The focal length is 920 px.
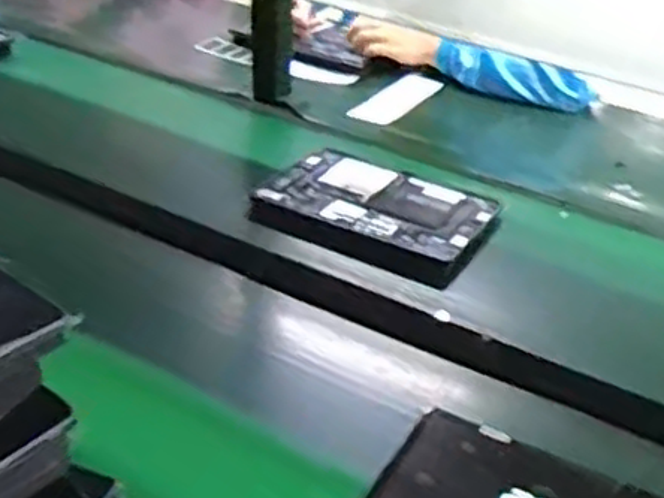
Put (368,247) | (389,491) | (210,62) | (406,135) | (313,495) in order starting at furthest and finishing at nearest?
(210,62)
(406,135)
(368,247)
(313,495)
(389,491)

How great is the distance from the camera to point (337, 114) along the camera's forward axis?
1.340m

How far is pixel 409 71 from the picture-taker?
1459mm

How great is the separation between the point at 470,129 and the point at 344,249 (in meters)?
0.488

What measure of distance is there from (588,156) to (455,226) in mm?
563

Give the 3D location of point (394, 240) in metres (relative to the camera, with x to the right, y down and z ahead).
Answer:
(0.068, -0.010, 0.996)

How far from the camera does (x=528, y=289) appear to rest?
114.8 cm

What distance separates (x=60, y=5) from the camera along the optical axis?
6.151 feet

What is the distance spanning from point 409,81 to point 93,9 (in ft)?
2.406

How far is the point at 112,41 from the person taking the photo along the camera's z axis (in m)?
1.827

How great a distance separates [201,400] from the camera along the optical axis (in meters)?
0.809

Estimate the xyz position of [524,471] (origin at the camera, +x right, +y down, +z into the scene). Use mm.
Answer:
(152, 176, 718)

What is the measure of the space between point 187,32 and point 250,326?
0.851 metres

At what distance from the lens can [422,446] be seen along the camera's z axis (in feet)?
2.388

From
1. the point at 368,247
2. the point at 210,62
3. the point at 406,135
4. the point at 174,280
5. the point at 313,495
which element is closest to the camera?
the point at 313,495

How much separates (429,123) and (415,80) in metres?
0.106

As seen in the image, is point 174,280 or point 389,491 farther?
point 174,280

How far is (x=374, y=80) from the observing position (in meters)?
1.418

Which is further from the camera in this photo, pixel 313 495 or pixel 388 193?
pixel 388 193

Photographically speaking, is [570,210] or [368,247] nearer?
[368,247]

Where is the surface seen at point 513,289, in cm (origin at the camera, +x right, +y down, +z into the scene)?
(23.0, 5.1, 114.6)

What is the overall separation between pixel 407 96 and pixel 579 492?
32.87 inches

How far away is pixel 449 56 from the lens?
4.567 feet
